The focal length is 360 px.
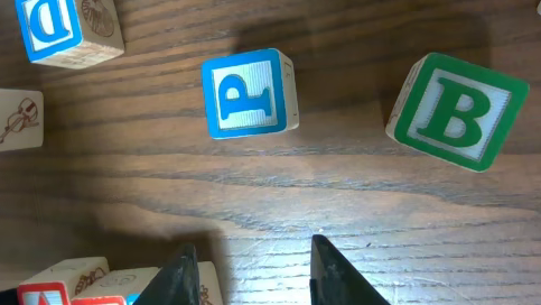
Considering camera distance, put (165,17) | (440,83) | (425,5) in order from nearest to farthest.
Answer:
(440,83) < (425,5) < (165,17)

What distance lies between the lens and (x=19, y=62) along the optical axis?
18.5 cm

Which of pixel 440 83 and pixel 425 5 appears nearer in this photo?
pixel 440 83

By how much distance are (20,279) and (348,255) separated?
0.18 m

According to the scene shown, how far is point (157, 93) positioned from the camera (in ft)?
0.56

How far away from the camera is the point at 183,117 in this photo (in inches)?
6.60

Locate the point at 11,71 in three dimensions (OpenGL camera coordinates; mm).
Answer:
(-142, 45, -187)

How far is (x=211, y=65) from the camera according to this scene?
0.13 m

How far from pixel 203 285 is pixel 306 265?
4.6 cm

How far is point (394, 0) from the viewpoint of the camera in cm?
14.3

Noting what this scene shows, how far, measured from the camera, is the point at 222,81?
0.429 ft

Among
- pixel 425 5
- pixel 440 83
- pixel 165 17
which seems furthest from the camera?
pixel 165 17

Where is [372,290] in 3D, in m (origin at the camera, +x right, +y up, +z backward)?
(0.019, -0.025, -0.069)

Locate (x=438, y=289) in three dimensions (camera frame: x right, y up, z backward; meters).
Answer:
(0.067, -0.055, -0.152)

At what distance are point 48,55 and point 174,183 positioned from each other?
7.8 centimetres

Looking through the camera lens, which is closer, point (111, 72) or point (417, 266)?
point (417, 266)

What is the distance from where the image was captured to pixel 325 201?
0.16 m

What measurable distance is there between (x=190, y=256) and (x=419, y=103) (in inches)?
3.28

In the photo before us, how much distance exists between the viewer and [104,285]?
0.546 feet

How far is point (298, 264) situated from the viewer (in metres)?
0.16

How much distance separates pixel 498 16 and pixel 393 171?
2.68 inches

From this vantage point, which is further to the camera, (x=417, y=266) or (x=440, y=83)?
(x=417, y=266)

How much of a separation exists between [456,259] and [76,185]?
0.593 feet
